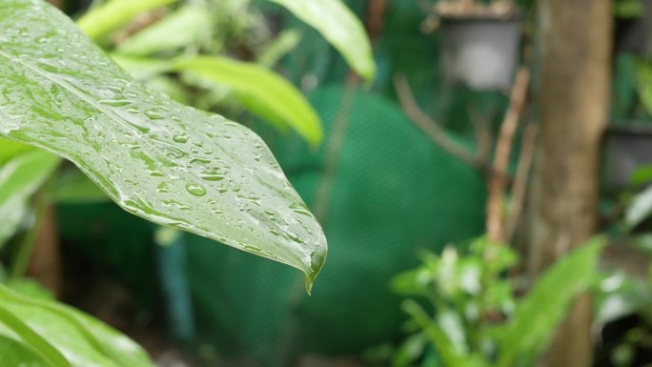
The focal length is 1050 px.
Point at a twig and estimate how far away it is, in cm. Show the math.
Pixel: (504, 157)
Edge pixels: (489, 239), (521, 68)
Size in pixels = √((521 - 489)² + (239 - 68)²) = 174 px
Real size ≈ 29.2 cm
Distance from the camera = focal length · real size / size in pixels = 1050 · 29.2 / 174 = 176.2 cm
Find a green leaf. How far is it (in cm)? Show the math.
Pixel: (260, 92)
Edge pixels: (184, 60), (321, 131)
Size in pixels = √((321 - 184)² + (131 - 60)²) = 154 px
Real size ≈ 15.6 cm
Distance from the camera = focal length · real size / size in pixels = 1050 · 15.6 / 154 = 106.4 cm
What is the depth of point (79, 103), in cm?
76.6
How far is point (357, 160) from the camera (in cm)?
183.9
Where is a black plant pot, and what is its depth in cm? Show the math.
Pixel: (480, 50)
Edge pixels: (443, 42), (517, 59)
Size in pixels = √((517 - 443)² + (59 - 42)²) = 76 px
Real size ≈ 13.3 cm
Distance from the camera = focal length · real size / size in pixels = 1050 · 13.3 / 76 = 183.8 cm
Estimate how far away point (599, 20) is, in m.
1.495
